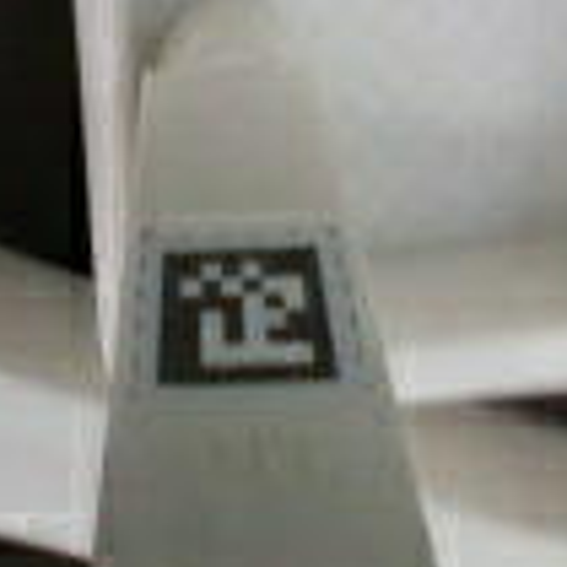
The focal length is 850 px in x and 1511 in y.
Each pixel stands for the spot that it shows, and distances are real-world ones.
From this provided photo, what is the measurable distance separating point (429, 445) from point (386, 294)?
0.070 feet

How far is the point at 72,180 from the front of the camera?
0.598ft

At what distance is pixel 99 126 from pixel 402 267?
0.250ft

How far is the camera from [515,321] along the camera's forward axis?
0.184m

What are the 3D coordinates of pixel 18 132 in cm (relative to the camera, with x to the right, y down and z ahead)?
(-5.7, -1.8, 17.8)

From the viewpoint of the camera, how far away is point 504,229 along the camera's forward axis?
19.2cm

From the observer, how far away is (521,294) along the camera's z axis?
18.8cm

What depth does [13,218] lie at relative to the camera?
0.182 m

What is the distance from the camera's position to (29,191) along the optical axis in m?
0.181

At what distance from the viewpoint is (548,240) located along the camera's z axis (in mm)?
194

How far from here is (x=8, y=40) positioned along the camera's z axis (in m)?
0.173

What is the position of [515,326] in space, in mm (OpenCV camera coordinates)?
(48, 5, 183)

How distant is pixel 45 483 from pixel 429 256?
0.282 ft

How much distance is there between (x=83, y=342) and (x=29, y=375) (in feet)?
0.044

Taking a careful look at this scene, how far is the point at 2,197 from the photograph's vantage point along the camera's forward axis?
18.1cm

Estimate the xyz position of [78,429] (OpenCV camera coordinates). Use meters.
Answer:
(-0.040, 0.016, 0.165)
